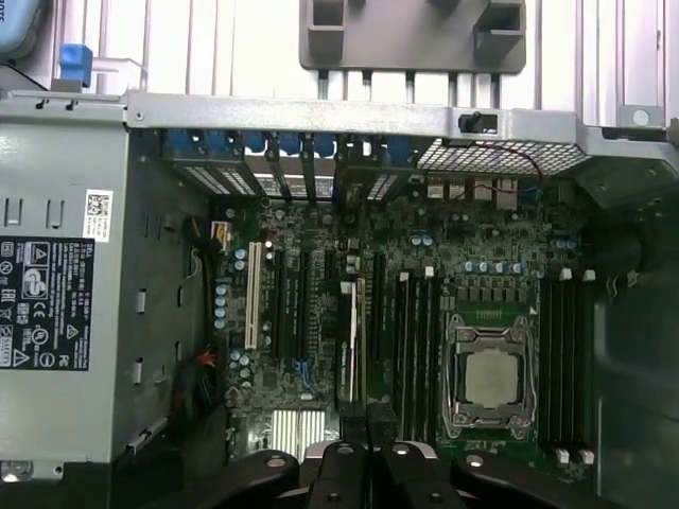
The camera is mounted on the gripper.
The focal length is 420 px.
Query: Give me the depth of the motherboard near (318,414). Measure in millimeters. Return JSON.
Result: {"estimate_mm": 340}
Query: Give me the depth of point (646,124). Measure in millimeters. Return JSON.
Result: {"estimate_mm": 227}
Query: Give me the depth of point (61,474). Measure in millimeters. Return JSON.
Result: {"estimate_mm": 198}
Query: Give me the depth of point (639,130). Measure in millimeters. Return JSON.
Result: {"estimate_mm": 227}
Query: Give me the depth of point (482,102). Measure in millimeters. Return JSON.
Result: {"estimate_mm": 385}
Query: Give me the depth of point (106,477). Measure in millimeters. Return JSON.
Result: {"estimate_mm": 198}
